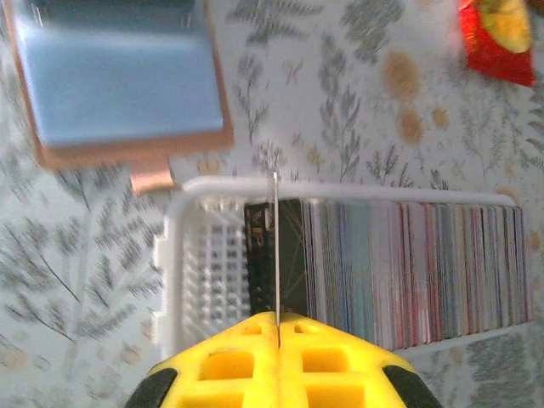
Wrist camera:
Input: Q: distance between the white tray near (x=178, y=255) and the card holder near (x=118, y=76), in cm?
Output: 10.3cm
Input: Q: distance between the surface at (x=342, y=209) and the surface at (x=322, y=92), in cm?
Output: 10.5cm
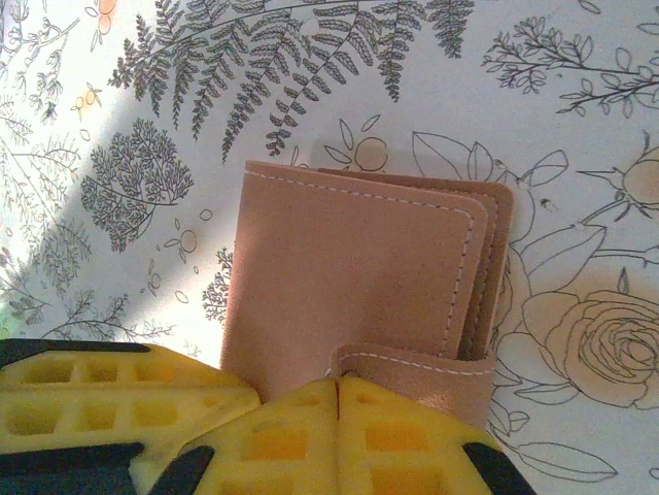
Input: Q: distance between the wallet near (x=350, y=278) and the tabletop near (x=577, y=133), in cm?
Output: 6.4cm
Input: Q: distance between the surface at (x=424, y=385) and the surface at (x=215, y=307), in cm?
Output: 8.8cm
